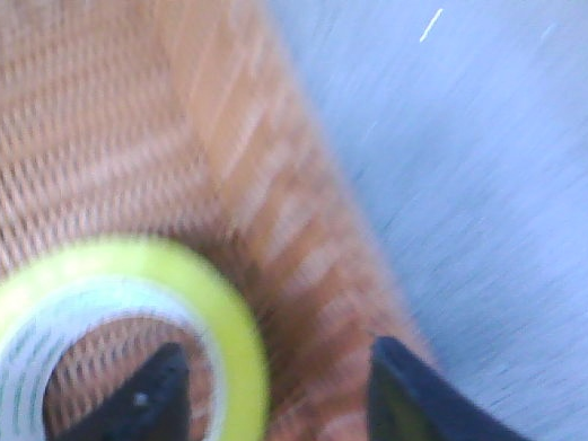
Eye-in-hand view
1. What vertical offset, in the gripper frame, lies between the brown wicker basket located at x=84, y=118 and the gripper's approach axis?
37mm up
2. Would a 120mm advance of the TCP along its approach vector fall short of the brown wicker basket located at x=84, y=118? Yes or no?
yes
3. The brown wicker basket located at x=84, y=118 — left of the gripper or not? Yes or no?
yes
